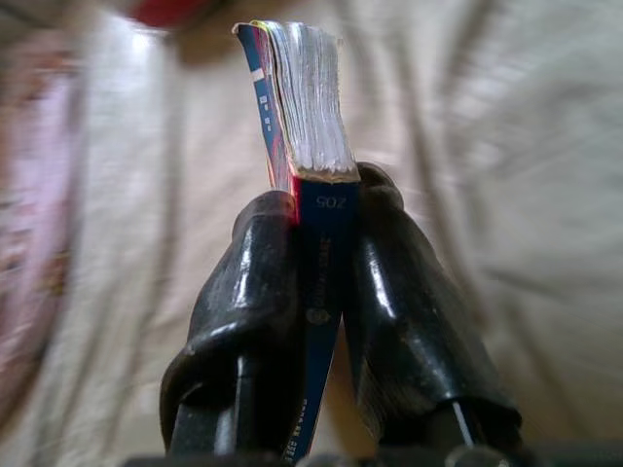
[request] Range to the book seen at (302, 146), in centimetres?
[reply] 7.2
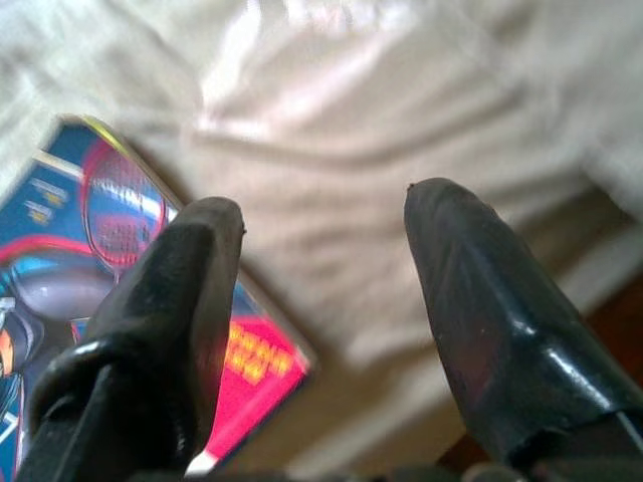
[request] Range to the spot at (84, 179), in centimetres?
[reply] 18.0
